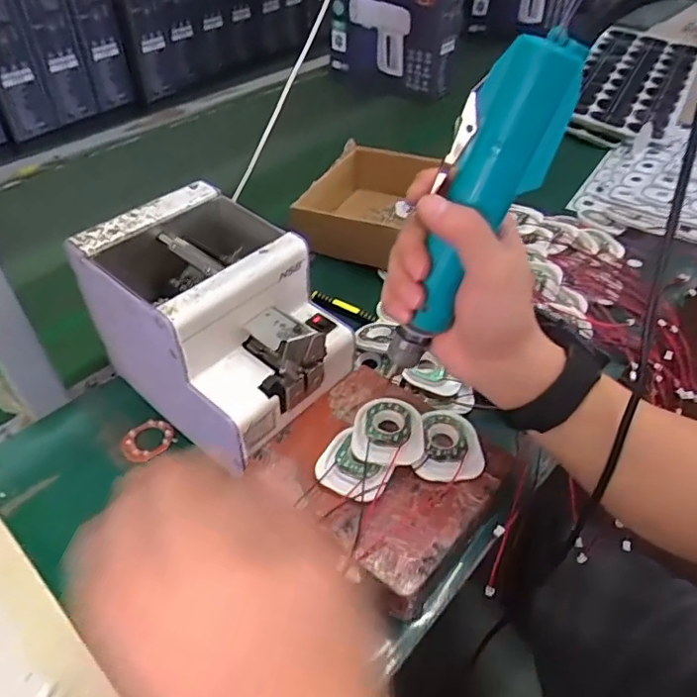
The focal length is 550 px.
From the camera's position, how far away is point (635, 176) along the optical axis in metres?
0.771

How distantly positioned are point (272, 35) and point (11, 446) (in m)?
0.989

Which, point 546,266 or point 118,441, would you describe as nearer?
point 118,441

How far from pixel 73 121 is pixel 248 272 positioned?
0.644 m

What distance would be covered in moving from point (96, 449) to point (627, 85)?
1.017m

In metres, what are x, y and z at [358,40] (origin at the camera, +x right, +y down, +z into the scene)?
(0.019, -0.555, 0.995)

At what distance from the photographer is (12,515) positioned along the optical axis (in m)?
0.400

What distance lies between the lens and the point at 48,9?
74.3 cm

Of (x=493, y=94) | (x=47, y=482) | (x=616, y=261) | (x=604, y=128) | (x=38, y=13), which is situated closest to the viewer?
(x=493, y=94)

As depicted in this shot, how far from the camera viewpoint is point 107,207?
0.851 m

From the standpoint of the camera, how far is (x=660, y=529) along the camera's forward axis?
354 mm

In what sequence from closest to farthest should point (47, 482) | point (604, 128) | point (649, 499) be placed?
point (649, 499), point (47, 482), point (604, 128)

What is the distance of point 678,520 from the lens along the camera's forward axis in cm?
34.6

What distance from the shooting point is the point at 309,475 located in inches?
14.95

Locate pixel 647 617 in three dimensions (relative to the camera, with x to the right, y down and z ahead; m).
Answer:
(0.295, 0.266, 0.547)

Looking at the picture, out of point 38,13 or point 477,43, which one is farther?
point 477,43

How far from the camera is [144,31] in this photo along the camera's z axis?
84.3cm

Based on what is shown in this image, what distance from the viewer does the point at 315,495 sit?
36.5 cm

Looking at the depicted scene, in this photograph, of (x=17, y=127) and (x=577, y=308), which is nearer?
(x=577, y=308)

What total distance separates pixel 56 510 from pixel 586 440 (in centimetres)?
37.7

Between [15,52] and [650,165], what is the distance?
88.6 centimetres

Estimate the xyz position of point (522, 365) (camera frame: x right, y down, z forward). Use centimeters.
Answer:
(9.8, 1.0, 31.2)

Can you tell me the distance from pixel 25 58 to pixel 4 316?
0.565m
